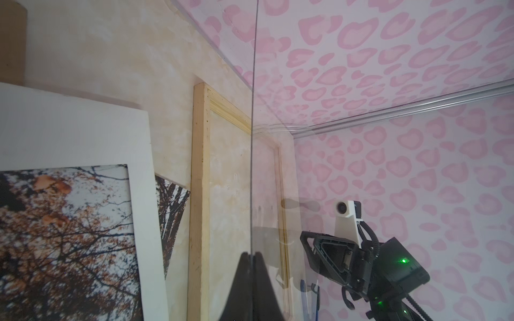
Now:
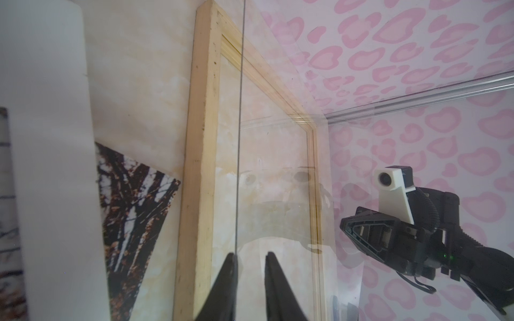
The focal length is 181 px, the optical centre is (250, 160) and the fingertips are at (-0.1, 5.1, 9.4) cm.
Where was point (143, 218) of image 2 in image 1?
[173, 212]
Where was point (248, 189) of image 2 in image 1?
[228, 195]
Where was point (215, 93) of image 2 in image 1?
[207, 139]
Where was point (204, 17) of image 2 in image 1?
[199, 93]
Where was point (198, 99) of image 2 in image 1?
[198, 143]
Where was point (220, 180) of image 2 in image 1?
[211, 190]
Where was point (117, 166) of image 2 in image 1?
[162, 185]
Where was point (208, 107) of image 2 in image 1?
[205, 148]
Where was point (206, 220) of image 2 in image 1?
[205, 214]
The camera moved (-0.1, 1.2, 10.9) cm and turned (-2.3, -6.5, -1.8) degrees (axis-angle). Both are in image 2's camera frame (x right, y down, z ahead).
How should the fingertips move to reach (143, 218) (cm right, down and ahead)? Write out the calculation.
Same point in image 1: (173, 212)
Lens distortion: small
With the camera's turn undone = (173, 212) rotated by (2.3, 6.5, 1.8) degrees = (195, 200)
Parallax in x = 195 - 143 = 52 px
Pixels from centre = 195 - 250 = -55 px
Depth = (focal length * move right - pixels from centre * move ahead) / parallax = (181 * (-0.1) - (-55) * 10.9) / 52 = (-18.1 - (-599.5)) / 52 = 581.4 / 52 = 11.2 cm
Right of the camera ≈ -6.6 cm
Down from the camera ≈ 3.4 cm
From the fingertips = (right, down, depth) - fingertips = (-6.6, 3.4, 11.2) - (-0.1, 5.1, 9.4) = (-6.5, -1.7, 1.8) cm
Would the fingertips close on that exact spot? no
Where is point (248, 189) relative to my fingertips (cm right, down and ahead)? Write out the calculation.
Same point in image 1: (228, 195)
Lens distortion: small
With the camera's turn undone = (228, 195) rotated by (2.3, 6.5, 1.8) degrees = (248, 187)
Parallax in y = 187 - 189 = -2 px, too small to triangulate
Depth by eye ≈ 20.7 cm
Right of the camera ≈ -0.3 cm
Down from the camera ≈ 3.1 cm
From the fingertips = (right, down, depth) - fingertips = (-0.3, 3.1, 20.7) - (-0.1, 5.1, 9.4) = (-0.2, -2.0, 11.3) cm
Would the fingertips close on that exact spot? no
